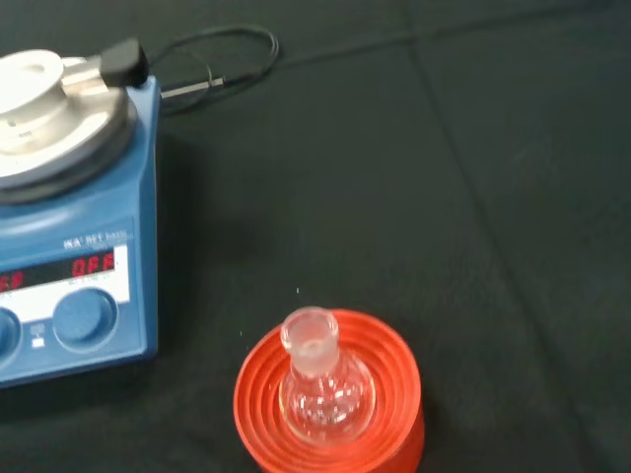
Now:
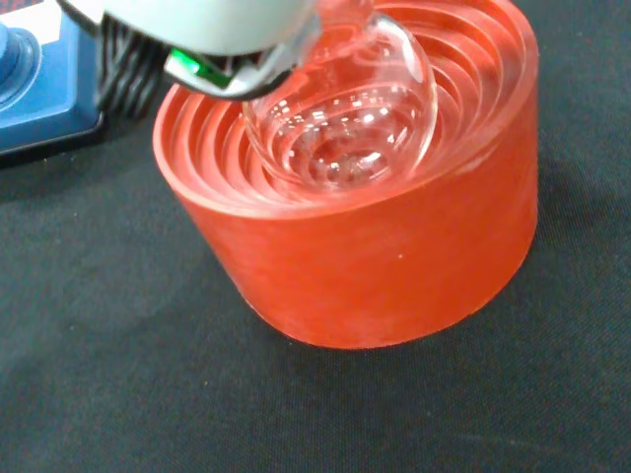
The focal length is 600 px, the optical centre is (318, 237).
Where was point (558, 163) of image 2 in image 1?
[433, 398]
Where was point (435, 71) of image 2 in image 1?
[372, 369]
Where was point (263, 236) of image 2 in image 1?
out of view
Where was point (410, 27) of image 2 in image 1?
[358, 339]
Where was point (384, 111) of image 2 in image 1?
[351, 405]
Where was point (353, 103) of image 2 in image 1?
[336, 402]
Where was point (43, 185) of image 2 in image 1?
[121, 395]
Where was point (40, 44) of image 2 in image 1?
[117, 303]
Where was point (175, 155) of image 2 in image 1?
[248, 429]
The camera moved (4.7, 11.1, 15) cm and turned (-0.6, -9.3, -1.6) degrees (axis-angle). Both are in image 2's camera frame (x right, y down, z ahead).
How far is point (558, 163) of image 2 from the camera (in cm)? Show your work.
In image 1: (433, 398)
Lens distortion: small
Without the rotation = (433, 398) rotated by (0.6, 9.3, 1.6) degrees = (533, 403)
Shift in y = 403 - 163 = 240 px
Pixels from centre = 403 - 237 = 166 px
Depth = (focal length * move down - pixels from centre * move ahead) / shift = (600 * 11.1 - 166 * 15) / 240 = (6660 - 2490) / 240 = 4170 / 240 = 17.4 cm
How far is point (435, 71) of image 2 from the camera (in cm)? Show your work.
In image 1: (372, 369)
Lens distortion: small
Without the rotation = (372, 369) rotated by (0.6, 9.3, 1.6) degrees = (469, 369)
Shift in y = 369 - 71 = 298 px
Pixels from centre = 369 - 237 = 132 px
Depth = (focal length * move down - pixels from centre * move ahead) / shift = (600 * 11.1 - 132 * 15) / 298 = (6660 - 1980) / 298 = 4680 / 298 = 15.7 cm
